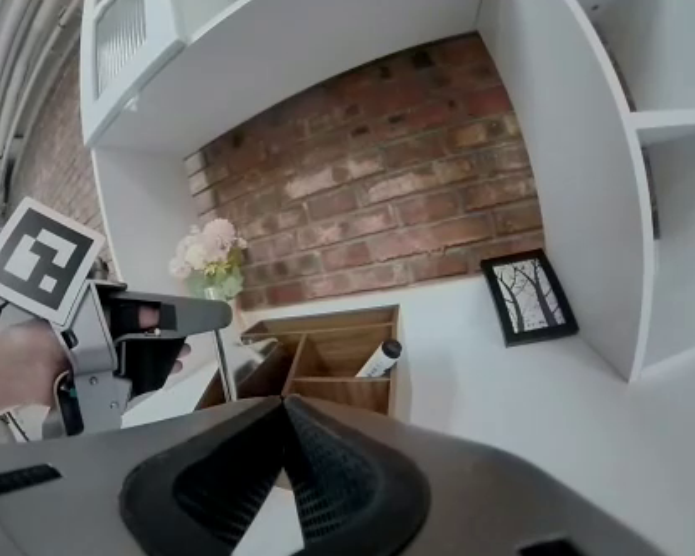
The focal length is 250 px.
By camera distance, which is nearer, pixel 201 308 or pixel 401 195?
pixel 201 308

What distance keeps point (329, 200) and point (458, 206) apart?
0.265 m

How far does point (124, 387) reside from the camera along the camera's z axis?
0.416ft

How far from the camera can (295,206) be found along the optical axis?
563 mm

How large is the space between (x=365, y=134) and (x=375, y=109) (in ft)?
0.189

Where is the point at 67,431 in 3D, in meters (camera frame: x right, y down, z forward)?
(-0.176, 0.108, 0.087)

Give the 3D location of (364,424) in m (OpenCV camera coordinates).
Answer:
(0.008, 0.051, 0.083)

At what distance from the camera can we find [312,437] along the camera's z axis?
8.3cm

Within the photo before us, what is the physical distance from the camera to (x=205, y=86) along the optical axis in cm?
30.7

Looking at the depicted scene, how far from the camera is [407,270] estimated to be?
54.2cm

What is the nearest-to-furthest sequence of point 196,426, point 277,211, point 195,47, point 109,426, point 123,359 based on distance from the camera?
point 196,426 < point 109,426 < point 123,359 < point 195,47 < point 277,211

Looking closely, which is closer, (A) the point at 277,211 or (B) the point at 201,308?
(B) the point at 201,308

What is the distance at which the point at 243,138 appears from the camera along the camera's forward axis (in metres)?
0.547

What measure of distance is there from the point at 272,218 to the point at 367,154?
26.4cm

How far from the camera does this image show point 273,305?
0.639 m

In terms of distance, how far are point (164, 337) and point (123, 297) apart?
0.044m

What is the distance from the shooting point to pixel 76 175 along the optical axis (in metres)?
0.757

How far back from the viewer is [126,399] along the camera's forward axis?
0.416 ft

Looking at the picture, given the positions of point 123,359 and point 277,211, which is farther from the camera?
point 277,211

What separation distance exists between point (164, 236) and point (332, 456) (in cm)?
55.0

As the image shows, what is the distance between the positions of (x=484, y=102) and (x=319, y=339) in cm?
53.5

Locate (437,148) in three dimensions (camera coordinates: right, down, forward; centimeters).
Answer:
(18.7, -25.1, 47.3)

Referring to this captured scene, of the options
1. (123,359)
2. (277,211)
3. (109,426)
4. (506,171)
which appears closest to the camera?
(109,426)
